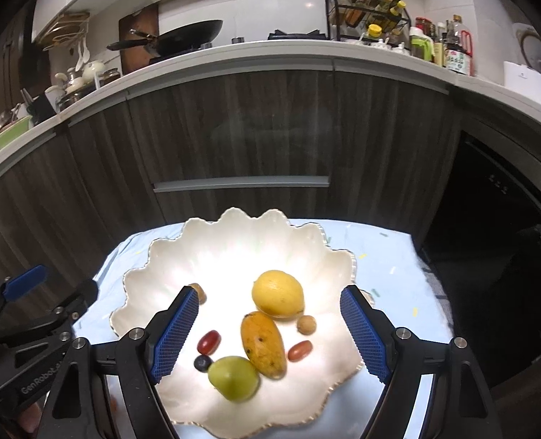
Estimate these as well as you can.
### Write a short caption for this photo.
Robot gripper over a bowl of fruit

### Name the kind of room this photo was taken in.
A kitchen

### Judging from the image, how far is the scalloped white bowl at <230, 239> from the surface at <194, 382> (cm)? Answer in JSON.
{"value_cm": 20.0}

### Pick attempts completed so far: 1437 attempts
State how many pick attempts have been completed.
1437 attempts

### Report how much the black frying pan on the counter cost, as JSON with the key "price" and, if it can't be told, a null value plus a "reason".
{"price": null, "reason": "The photo doesn't show what the pan cost."}

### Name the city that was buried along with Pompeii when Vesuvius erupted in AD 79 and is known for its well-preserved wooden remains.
The city was Herculaneum.

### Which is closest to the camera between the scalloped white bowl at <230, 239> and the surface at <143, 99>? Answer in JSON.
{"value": "scalloped white bowl at <230, 239>"}

